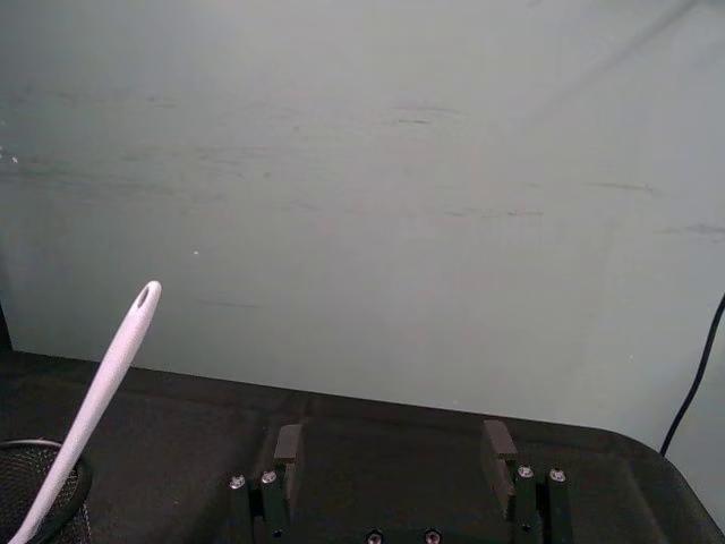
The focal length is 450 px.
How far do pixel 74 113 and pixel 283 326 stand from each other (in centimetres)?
48.5

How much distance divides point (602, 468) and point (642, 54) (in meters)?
0.517

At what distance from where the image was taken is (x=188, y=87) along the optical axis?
0.671 m

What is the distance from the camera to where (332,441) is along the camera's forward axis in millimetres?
385

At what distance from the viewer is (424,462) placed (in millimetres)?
367

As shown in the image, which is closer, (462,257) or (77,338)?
(462,257)

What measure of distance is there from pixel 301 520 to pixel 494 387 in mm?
525

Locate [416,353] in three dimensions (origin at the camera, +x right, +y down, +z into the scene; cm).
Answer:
(9.3, 13.7, 76.2)

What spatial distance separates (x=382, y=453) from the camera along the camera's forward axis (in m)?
0.374

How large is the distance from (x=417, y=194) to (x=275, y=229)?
0.768 feet

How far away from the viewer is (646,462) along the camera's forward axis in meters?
0.375

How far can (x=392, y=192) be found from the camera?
26.69 inches

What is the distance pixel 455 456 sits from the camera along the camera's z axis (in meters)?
0.375

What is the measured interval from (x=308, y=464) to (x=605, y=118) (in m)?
0.577

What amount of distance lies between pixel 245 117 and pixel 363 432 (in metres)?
0.501

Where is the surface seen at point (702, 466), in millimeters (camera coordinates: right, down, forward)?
(590, 335, 766)

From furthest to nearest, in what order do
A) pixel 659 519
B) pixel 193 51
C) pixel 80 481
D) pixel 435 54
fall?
pixel 193 51 → pixel 435 54 → pixel 659 519 → pixel 80 481

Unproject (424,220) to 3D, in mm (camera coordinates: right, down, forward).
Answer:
(96, -80, 685)

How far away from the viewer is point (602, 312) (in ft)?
2.264

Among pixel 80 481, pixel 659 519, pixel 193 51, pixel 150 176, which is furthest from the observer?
pixel 150 176

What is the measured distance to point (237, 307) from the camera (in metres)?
0.783

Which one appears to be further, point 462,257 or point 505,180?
point 462,257
